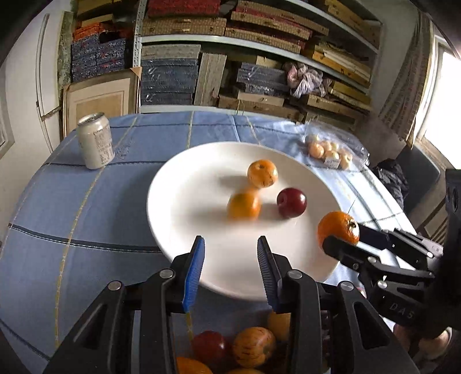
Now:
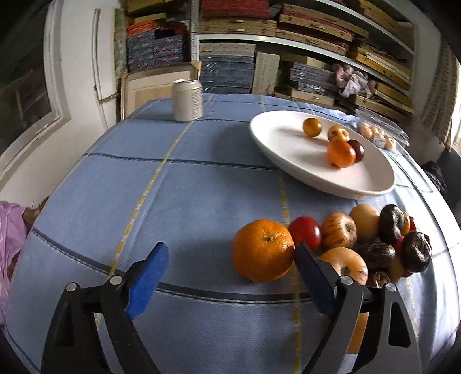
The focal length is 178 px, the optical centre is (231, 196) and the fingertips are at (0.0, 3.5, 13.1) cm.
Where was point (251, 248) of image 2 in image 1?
out of view
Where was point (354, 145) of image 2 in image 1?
[292, 196]
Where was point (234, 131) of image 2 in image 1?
[142, 182]
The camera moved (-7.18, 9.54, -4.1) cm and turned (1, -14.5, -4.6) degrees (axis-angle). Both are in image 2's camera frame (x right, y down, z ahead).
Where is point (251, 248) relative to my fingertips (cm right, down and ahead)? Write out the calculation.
Match in image 1: out of view, so can't triangulate
Estimated depth ≈ 10.7 cm
Right of the camera ≈ 1.3 cm
Down from the camera ≈ 3.3 cm
Offset = (right, down, depth) − fingertips = (1.3, 3.3, 10.7) − (0.0, 3.5, 13.1) = (1.3, -0.2, -2.4) cm
Between the fingers? yes
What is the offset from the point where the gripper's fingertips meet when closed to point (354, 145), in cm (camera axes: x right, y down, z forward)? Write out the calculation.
Match in image 1: (292, 196)
Lens distortion: too large to triangulate
Estimated depth ≈ 22.8 cm
Right of the camera ≈ 20.0 cm
Down from the camera ≈ -8.2 cm
Offset = (right, down, depth) − fingertips = (20.0, -8.2, 22.8) − (0.0, 3.5, 13.1) = (20.0, -11.7, 9.7) cm
Between the fingers? no
